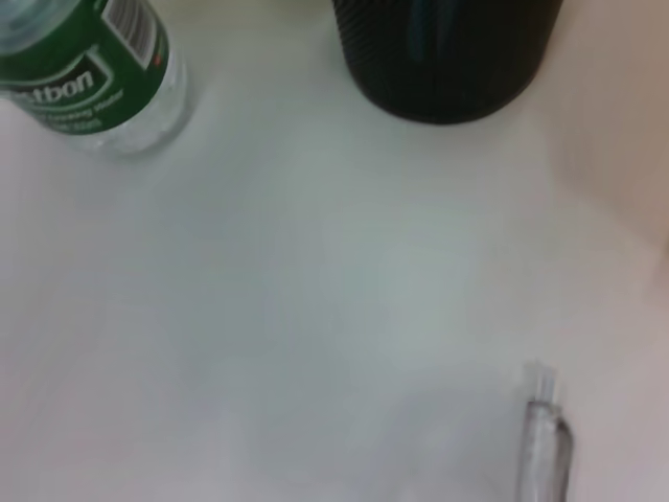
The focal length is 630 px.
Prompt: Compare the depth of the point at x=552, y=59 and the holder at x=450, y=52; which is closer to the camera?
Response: the holder at x=450, y=52

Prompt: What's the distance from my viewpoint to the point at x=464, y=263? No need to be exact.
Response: 23 centimetres

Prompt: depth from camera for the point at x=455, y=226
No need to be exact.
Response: 23 centimetres

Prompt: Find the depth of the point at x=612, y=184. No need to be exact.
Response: 23 centimetres

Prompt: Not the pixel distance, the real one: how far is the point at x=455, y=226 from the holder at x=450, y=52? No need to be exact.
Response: 6 centimetres

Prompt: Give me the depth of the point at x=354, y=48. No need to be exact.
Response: 22 centimetres

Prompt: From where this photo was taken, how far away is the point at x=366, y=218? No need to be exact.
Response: 24 centimetres

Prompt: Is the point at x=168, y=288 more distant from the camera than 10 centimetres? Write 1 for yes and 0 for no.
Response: 1

